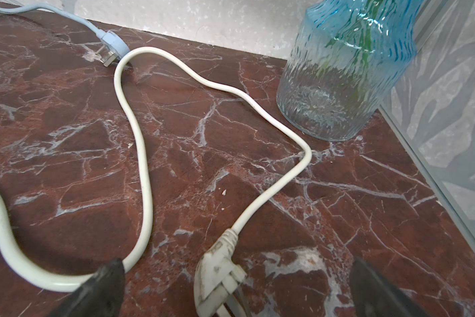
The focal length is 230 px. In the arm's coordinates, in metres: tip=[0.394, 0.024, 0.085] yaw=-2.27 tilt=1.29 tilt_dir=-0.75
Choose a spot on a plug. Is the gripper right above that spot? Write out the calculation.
Plug: at (219, 275)
Going straight down, the gripper lands at: (222, 299)
Gap right in the picture ≈ -0.002 m
Gap up in the picture ≈ 0.012 m
Picture right, in the arm's axes = (cos(yaw), sin(yaw)) = (cos(-2.27), sin(-2.27)) = (-0.644, -0.765)
Picture up, in the arm's axes = (-sin(yaw), cos(yaw)) = (0.765, -0.644)
Move = gap right · picture right + gap up · picture up = -0.002 · (-0.644, -0.765) + 0.012 · (0.765, -0.644) = (0.010, -0.006) m
New position = tip + move = (0.394, 0.024) + (0.010, -0.006) = (0.404, 0.018) m
Distance to move = √(0.010² + (-0.006)²) = 0.012 m
Lined up (within 0.02 m)? 0.012 < 0.02, so yes
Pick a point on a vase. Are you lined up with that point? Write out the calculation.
Vase: at (353, 52)
Going straight down, the gripper lands at: (222, 299)
Gap right in the picture ≈ 0.110 m
Gap up in the picture ≈ 0.179 m
Picture right, in the arm's axes = (cos(yaw), sin(yaw)) = (cos(-2.27), sin(-2.27)) = (-0.644, -0.765)
Picture up, in the arm's axes = (-sin(yaw), cos(yaw)) = (0.765, -0.644)
Move = gap right · picture right + gap up · picture up = 0.110 · (-0.644, -0.765) + 0.179 · (0.765, -0.644) = (0.066, -0.199) m
New position = tip + move = (0.394, 0.024) + (0.066, -0.199) = (0.460, -0.175) m
Distance to move = √(0.066² + (-0.199)²) = 0.210 m
Lined up (within 0.02 m)? 0.210 ≥ 0.02, so no
